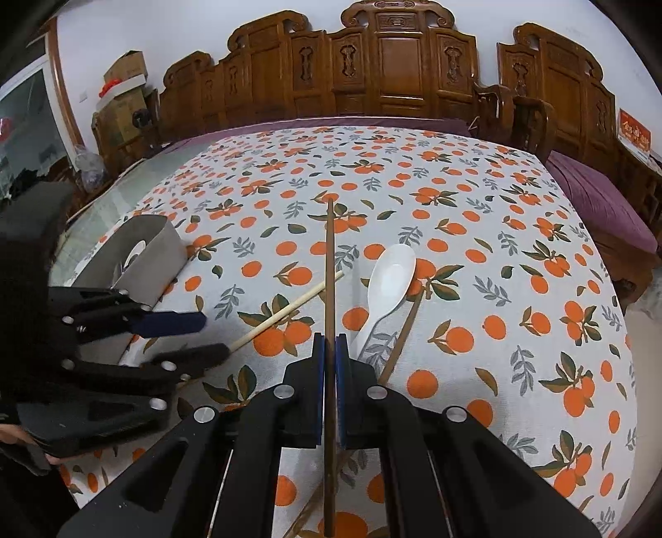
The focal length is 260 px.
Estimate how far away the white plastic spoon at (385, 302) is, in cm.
19.1
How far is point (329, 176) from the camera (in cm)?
34.6
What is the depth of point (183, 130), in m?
1.385
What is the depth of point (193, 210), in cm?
34.4
